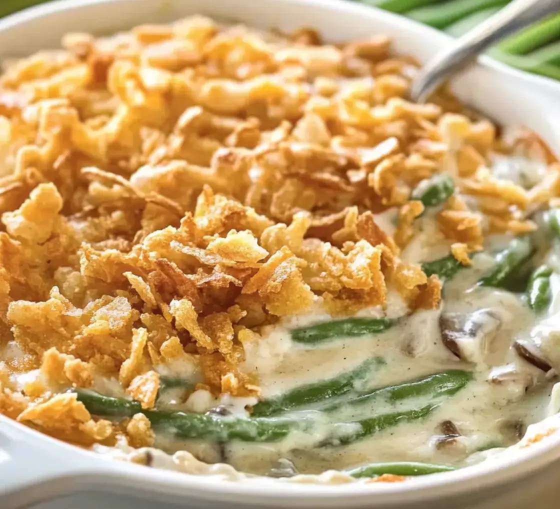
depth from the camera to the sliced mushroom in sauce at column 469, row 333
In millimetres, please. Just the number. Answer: 386
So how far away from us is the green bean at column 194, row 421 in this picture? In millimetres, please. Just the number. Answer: 349
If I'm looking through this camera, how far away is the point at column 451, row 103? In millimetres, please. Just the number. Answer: 514
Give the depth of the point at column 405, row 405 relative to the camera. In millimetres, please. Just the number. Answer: 367
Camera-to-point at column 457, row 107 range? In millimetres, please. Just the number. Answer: 513
